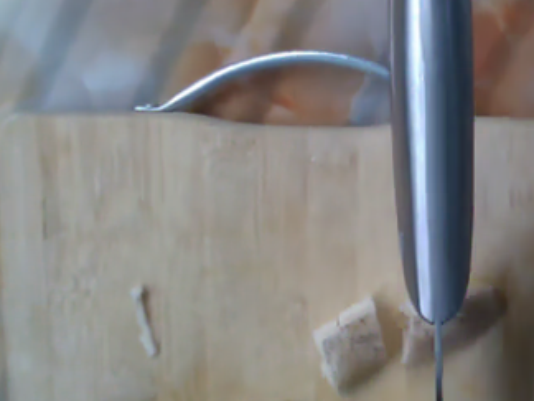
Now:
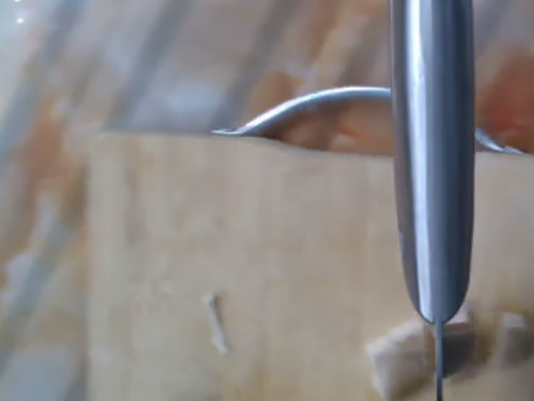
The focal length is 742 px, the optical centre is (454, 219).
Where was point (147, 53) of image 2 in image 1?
[53, 26]
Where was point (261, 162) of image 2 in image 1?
[189, 139]
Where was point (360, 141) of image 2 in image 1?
[298, 111]
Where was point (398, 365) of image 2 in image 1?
[349, 351]
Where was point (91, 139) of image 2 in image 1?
out of view
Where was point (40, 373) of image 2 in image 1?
out of view
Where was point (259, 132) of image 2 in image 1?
[186, 107]
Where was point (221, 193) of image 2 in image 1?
[146, 176]
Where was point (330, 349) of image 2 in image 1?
[278, 338]
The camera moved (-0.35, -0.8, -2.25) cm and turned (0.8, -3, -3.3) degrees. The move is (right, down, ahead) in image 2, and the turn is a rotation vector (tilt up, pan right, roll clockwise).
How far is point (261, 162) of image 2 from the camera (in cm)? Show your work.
Same point in image 1: (189, 139)
Lens distortion: small
Without the rotation = (189, 139) rotated by (-0.8, 3, 3.3) degrees = (237, 137)
Disparity in y = 137 - 162 = -25 px
Pixels from centre = 137 - 219 = -82 px
Depth = (focal length * move down - pixels from centre * move ahead) / disparity = (742 * (-0.8) - (-82) * (-2.25)) / (-25) = (-593.6 - 184.5) / (-25) = -778.1 / (-25) = 31.1 cm
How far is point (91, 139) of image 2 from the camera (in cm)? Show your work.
Same point in image 1: out of view, so can't triangulate
Depth by eye ≈ 32.8 cm
